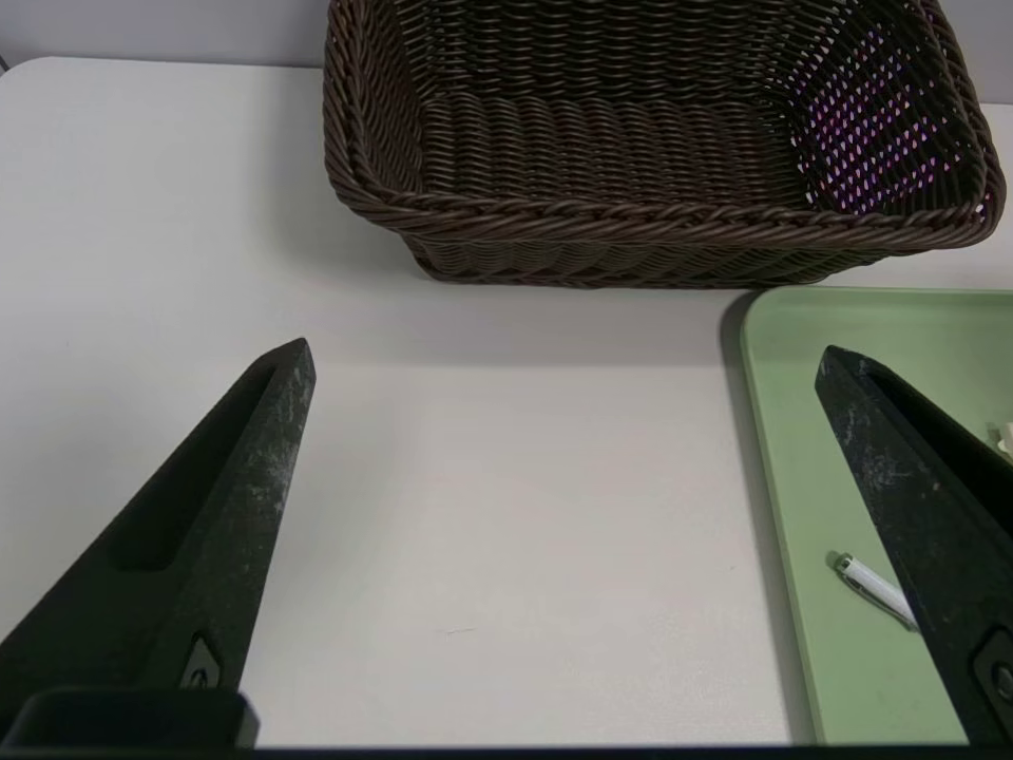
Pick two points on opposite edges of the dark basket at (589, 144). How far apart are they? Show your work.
Actual span ≈ 29.4 cm
Edge pixels: (326, 143), (991, 143)
Apparent span = 991 − 326 = 665 px
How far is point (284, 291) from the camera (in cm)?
35.8
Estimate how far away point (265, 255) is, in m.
0.367
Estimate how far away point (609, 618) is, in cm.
30.1
